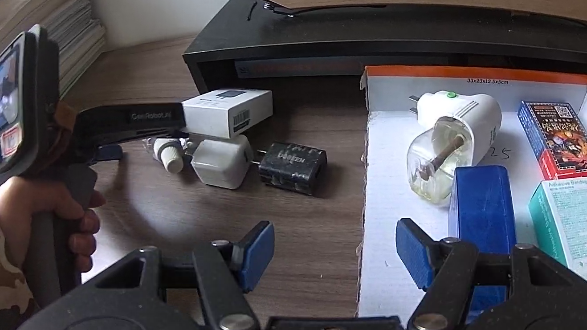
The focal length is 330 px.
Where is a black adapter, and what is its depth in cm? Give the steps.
Position in the image: (292, 169)
Edges: (261, 158), (320, 174)
Size in pixels = sqrt((320 - 261)**2 + (174 - 158)**2) = 61 px
Physical size ~ 4.7 cm
Depth = focal length * physical size / size in pixels = 330 * 4.7 / 61 = 25.4 cm
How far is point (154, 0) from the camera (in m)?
0.461
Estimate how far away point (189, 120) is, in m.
0.255
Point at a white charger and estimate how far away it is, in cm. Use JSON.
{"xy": [221, 166], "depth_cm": 24.8}
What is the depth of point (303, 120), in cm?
31.3
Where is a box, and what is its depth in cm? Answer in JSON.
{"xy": [378, 192], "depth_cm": 24.4}
